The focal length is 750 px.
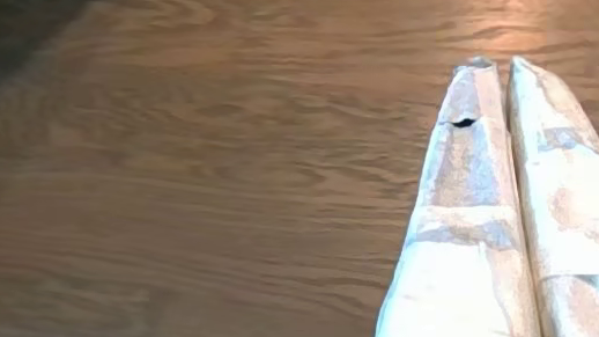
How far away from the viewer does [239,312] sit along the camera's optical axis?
778 millimetres

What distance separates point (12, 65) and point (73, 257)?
0.871 feet

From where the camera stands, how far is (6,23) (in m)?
0.99

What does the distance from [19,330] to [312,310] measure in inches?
11.43

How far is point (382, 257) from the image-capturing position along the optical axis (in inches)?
30.18

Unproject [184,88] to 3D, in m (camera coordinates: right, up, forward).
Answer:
(-0.128, 0.094, 0.908)

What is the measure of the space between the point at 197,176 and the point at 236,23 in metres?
0.20

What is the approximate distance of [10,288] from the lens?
838mm

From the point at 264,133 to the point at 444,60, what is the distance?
220 mm

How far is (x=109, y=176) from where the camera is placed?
0.87 meters

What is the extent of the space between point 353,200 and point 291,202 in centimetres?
6.5

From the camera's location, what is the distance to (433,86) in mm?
834

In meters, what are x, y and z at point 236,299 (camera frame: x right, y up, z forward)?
(-0.058, -0.129, 0.784)

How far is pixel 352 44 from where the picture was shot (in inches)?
35.18

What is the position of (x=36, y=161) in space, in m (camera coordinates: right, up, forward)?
(-0.282, 0.010, 0.896)

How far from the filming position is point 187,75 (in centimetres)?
91.3

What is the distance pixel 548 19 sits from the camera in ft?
2.81
